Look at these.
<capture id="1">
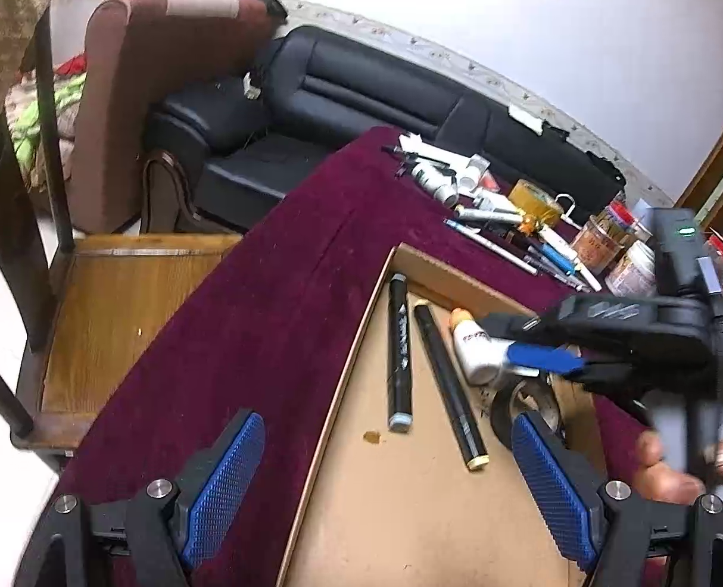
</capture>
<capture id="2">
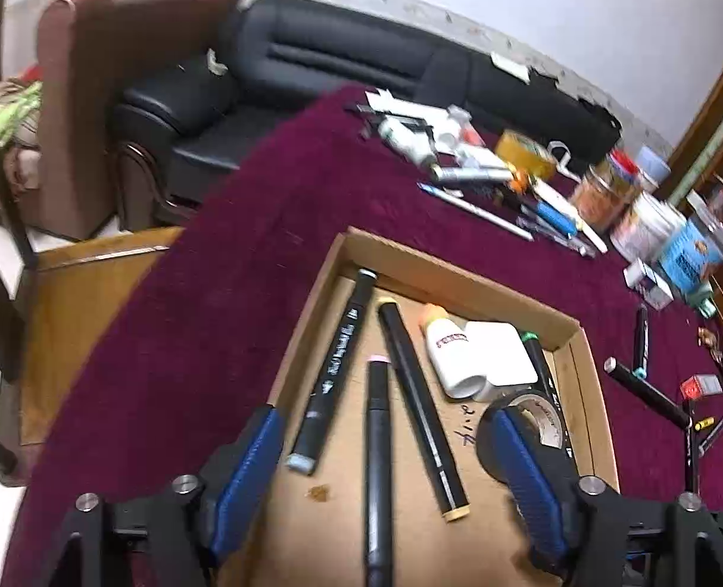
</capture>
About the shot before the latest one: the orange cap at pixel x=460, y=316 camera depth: 30.1 centimeters.
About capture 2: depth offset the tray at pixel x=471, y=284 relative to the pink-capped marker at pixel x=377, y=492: 9.7 centimeters.
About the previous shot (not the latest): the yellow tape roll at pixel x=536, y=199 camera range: 60.3 centimeters.
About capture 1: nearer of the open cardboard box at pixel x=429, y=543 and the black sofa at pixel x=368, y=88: The open cardboard box.
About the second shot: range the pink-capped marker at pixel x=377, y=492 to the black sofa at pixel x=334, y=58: 149.4 centimeters.
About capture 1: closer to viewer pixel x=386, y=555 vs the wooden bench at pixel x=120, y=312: Pixel x=386, y=555.
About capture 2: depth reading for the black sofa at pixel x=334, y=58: 123.2 centimeters.
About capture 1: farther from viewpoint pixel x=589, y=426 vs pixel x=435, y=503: Pixel x=589, y=426.
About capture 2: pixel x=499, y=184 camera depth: 45.6 centimeters.
